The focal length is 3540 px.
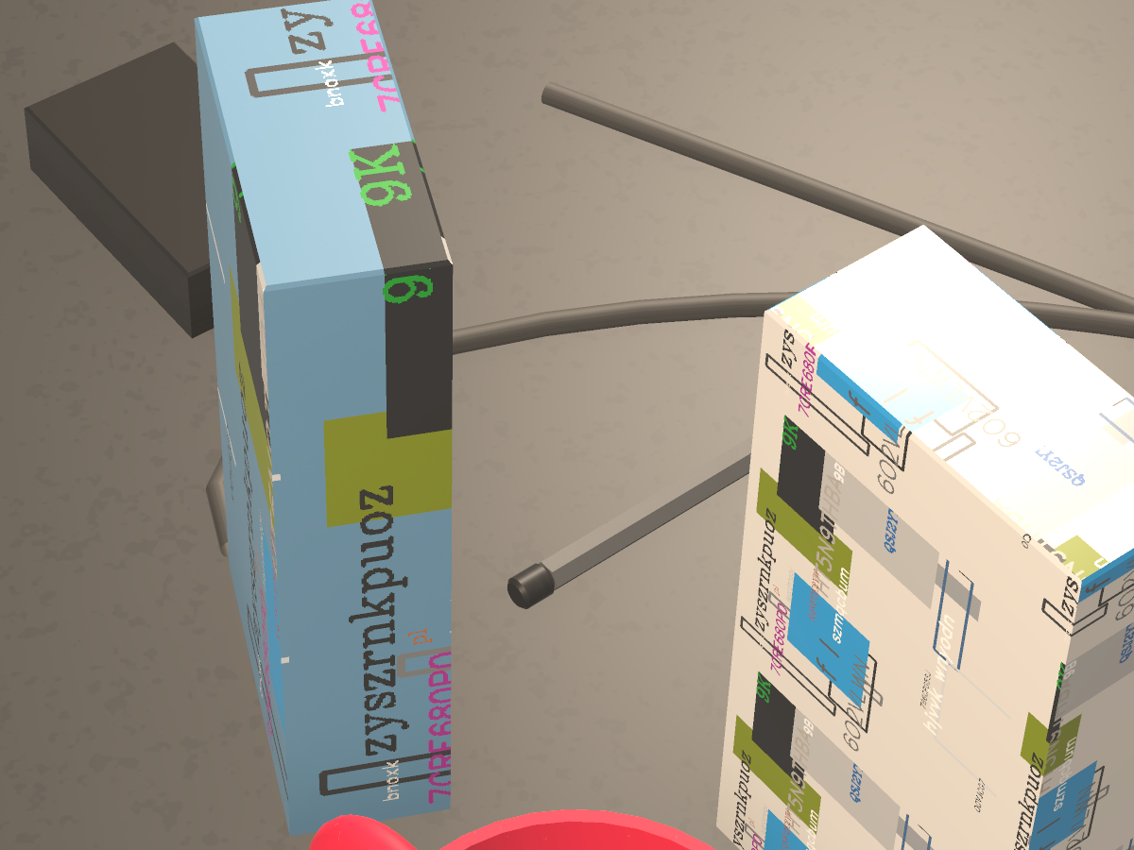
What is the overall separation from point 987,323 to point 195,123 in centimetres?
31.1

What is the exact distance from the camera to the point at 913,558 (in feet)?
2.236

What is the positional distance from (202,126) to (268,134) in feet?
0.154

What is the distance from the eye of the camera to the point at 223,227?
0.736 metres

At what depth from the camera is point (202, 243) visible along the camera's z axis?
0.900 metres

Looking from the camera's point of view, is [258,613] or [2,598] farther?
[2,598]

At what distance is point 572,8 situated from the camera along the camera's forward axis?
39.55 inches

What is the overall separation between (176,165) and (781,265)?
16.1 centimetres

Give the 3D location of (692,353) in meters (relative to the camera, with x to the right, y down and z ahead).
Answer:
(0.032, -0.018, 0.910)

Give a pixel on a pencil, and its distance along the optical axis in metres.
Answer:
(629, 527), 0.858 metres

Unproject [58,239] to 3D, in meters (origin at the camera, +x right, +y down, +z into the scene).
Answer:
(-0.134, -0.049, 0.933)

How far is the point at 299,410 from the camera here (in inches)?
27.59

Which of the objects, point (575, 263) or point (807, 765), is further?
point (575, 263)

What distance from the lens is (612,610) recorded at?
0.849m

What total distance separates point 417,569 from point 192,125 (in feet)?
0.745

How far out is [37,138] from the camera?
3.072 ft

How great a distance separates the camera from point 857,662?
717mm

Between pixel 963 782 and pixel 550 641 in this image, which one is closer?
pixel 963 782
